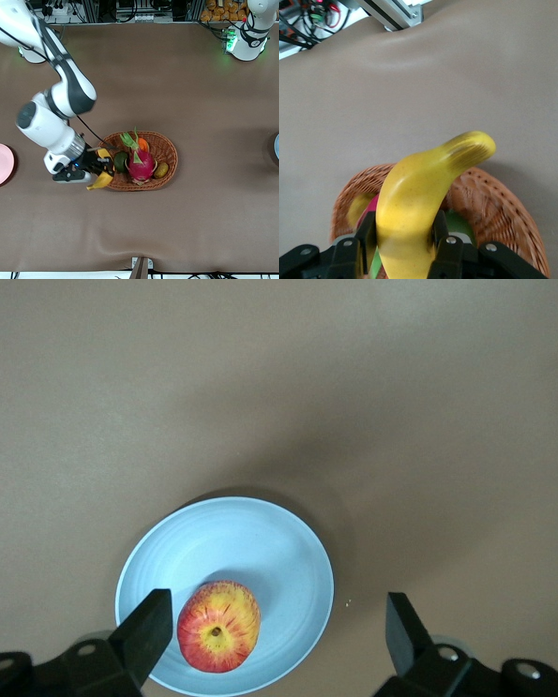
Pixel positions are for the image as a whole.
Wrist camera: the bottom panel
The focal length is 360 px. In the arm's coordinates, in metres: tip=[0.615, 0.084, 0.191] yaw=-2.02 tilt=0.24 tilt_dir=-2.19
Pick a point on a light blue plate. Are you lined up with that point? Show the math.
Light blue plate: pixel (271, 542)
Going straight down, the gripper lands at: (245, 518)
Offset right in the image ≈ 0.024 m
Offset up in the image ≈ -0.026 m
Image right, in the arm's axes = (cos(yaw), sin(yaw)) = (cos(-2.02), sin(-2.02)) = (-0.434, -0.901)
Image up, in the arm's axes = (-sin(yaw), cos(yaw)) = (0.901, -0.434)
Move = offset right * image right + offset up * image up = 0.024 * (-0.434, -0.901) + (-0.026) * (0.901, -0.434) = (-0.034, -0.010) m
Target = tip + move = (0.615, 0.084) + (-0.034, -0.010) = (0.581, 0.074) m
Length of the move = sqrt((-0.034)^2 + (-0.010)^2) = 0.035 m
Lined up (within 0.02 m)? 0.035 >= 0.02, so no
